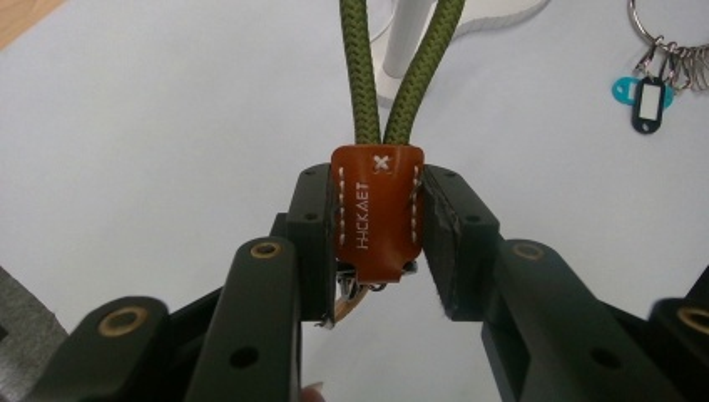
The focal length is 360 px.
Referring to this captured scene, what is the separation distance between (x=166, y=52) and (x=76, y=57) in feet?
0.224

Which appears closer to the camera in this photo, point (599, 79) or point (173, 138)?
point (173, 138)

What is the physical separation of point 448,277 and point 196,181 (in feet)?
0.760

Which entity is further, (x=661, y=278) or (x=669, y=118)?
(x=669, y=118)

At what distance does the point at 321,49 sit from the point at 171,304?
221mm

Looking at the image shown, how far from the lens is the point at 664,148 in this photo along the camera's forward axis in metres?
0.289

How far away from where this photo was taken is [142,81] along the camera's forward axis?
0.911 feet

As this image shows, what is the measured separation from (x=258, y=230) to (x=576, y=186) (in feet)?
0.802

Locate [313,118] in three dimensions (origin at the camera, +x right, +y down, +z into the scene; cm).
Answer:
(-3.2, -6.4, 27.9)

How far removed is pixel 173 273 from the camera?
25.5cm

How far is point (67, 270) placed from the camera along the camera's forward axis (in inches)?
9.91

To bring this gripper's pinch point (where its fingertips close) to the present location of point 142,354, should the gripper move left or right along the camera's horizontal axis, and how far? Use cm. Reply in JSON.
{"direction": "left", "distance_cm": 3.6}

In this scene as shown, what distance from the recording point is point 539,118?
0.288 metres

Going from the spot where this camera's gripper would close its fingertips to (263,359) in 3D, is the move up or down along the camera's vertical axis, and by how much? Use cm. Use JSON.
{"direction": "down", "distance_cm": 2.7}

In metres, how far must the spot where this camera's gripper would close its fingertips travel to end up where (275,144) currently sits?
0.183

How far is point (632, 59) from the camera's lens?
0.301 metres

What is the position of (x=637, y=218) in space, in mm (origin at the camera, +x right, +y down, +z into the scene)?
(219, 13, 279)

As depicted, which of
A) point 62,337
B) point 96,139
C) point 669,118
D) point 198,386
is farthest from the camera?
point 669,118

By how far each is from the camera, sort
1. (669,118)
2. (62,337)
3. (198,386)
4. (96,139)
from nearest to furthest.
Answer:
(198,386)
(62,337)
(96,139)
(669,118)

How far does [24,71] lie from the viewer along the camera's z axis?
274mm

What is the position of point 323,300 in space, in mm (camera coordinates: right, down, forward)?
(-7, 23, 83)

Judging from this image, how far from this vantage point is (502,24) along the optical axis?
29.7 centimetres

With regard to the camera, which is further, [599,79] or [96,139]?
[599,79]

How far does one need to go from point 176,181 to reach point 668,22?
1.390 ft

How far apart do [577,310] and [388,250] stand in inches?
2.12

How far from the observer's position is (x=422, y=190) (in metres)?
0.106

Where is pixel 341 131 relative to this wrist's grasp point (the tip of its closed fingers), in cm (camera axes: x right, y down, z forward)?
(-1.4, -4.9, 17.1)
